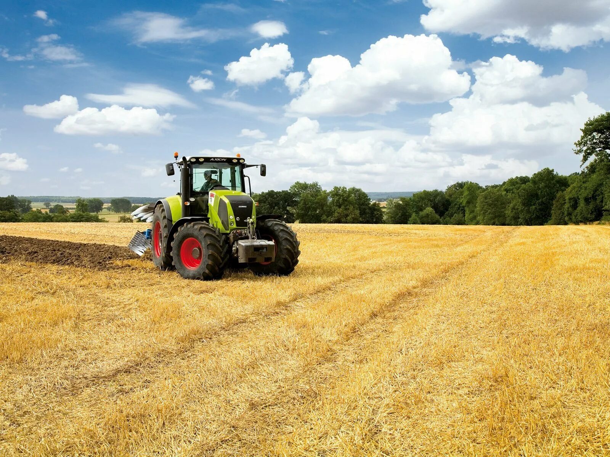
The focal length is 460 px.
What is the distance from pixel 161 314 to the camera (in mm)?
6844

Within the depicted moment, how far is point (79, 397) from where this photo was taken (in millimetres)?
4148

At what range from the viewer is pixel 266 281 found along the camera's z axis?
964 cm

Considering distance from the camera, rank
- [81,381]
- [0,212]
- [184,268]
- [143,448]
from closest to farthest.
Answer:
1. [143,448]
2. [81,381]
3. [184,268]
4. [0,212]

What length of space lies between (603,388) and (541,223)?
69686 millimetres

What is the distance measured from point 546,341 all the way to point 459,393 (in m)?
2.16

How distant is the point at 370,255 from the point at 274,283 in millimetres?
6377

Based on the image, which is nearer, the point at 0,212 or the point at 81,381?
the point at 81,381

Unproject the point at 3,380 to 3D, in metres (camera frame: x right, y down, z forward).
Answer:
(-2.95, 1.49, 4.47)

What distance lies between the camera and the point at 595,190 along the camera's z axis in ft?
164

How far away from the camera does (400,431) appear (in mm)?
3484

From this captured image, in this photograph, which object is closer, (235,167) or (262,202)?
(235,167)

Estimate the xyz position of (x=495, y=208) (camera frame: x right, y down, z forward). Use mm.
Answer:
(29558, -3172, 71000)

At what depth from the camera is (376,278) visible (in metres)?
10.3

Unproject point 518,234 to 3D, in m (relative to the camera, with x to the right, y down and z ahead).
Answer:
(12.14, 0.31, 25.94)

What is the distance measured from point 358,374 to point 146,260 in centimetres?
978

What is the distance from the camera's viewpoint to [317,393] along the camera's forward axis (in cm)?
409

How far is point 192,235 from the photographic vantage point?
988cm

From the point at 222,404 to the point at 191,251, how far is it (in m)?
6.47

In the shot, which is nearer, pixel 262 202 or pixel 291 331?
pixel 291 331

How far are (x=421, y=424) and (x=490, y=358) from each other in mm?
1795

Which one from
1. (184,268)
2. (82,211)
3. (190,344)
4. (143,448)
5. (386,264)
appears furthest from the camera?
(82,211)

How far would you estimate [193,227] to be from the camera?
9.80m
